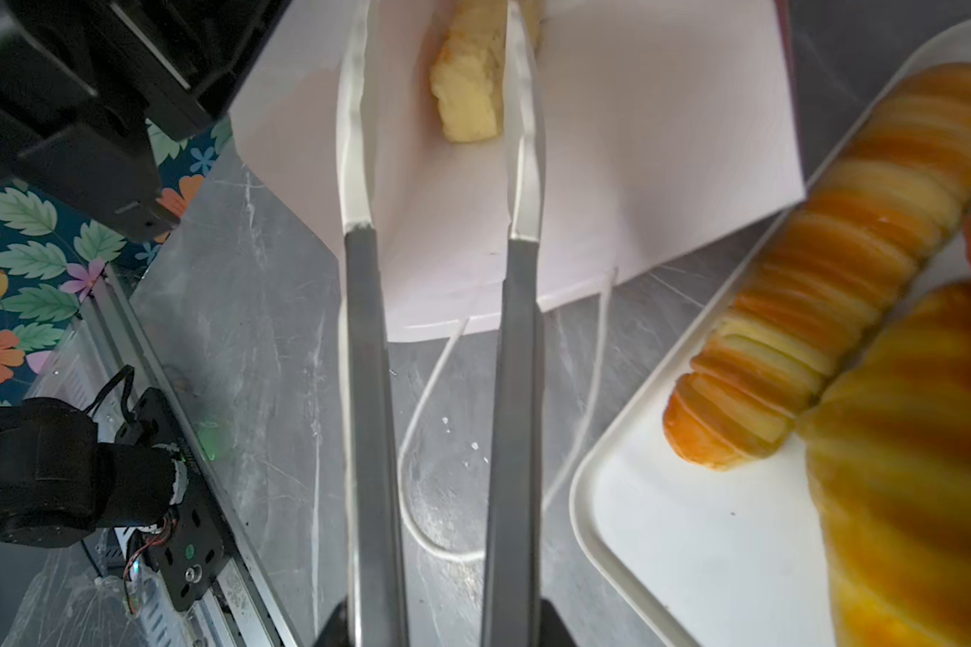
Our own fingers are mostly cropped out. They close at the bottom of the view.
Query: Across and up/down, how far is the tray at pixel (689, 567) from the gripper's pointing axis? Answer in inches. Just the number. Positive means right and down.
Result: [4.8, 4.2]
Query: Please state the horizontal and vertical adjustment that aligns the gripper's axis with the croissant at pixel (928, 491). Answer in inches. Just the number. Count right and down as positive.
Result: [6.7, 1.1]
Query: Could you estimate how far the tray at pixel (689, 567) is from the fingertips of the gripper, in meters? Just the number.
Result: 0.192
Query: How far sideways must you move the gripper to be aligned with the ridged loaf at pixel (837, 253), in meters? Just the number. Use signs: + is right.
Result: 0.176
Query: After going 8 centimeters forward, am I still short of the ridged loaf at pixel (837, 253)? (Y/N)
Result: Y
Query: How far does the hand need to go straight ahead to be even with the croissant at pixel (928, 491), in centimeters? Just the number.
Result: 6.4
